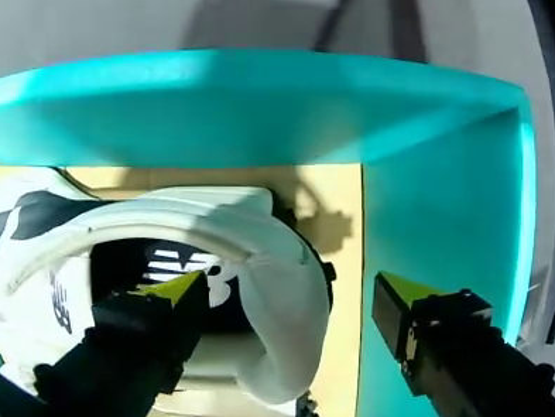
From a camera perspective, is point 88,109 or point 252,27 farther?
point 252,27

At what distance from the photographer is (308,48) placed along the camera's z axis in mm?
193

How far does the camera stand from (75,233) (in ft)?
0.298

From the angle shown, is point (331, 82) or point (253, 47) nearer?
point (331, 82)

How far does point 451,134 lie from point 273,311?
9.4cm

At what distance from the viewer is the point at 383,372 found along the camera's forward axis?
0.583 ft

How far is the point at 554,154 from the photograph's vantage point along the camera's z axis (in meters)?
0.241

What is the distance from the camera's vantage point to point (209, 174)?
18.9 centimetres

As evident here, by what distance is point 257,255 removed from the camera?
9.4 cm

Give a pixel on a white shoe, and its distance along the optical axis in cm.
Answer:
(245, 248), 9.6 cm

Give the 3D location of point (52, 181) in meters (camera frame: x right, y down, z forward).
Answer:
(-0.152, -0.011, 0.160)

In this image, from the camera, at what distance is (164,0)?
0.571 feet

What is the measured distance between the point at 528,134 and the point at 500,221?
0.102 feet

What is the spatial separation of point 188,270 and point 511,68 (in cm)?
35.0

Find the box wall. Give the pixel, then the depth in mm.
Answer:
(288, 112), 78 mm

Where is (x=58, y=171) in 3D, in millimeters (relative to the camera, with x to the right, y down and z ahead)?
(-154, -19, 167)

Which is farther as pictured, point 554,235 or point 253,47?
point 554,235

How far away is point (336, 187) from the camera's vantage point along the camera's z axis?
0.656 feet

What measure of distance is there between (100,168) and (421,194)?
0.646 ft
